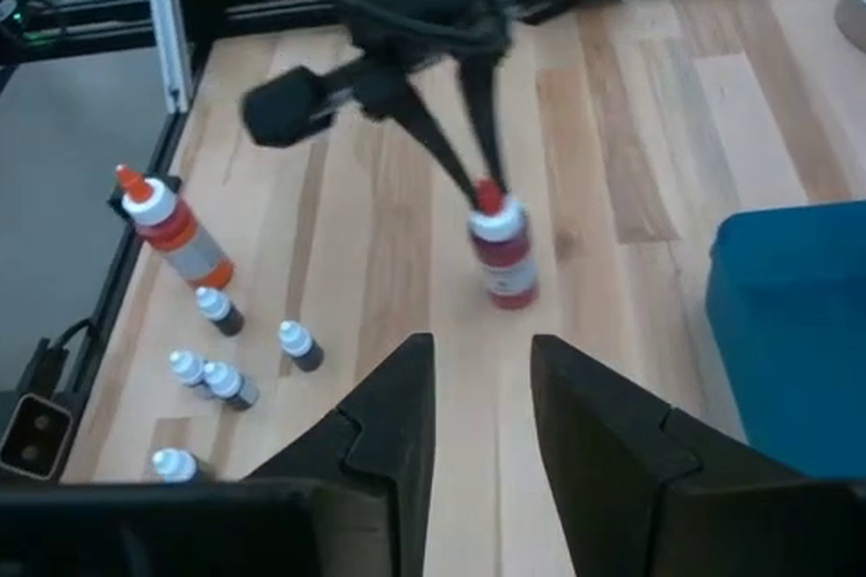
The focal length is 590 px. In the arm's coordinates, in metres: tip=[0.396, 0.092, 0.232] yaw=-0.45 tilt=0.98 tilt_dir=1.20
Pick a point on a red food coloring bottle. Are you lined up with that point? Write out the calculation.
Red food coloring bottle: pixel (507, 261)
Going straight down, the gripper lands at: (505, 557)
Gap right in the picture ≈ 0.013 m
Gap up in the picture ≈ 0.139 m
Picture right, in the arm's axes = (cos(yaw), sin(yaw)) = (cos(-0.45), sin(-0.45)) = (0.900, -0.435)
Picture up, in the arm's axes = (-sin(yaw), cos(yaw)) = (0.435, 0.900)
Move = gap right × picture right + gap up × picture up = 0.013 × (0.900, -0.435) + 0.139 × (0.435, 0.900) = (0.072, 0.119) m
Target = tip + move = (0.396, 0.092) + (0.072, 0.119) = (0.468, 0.211) m
Length of the move = √(0.072² + 0.119²) = 0.139 m
Lined up (within 0.02 m)? 0.139 ≥ 0.02, so no
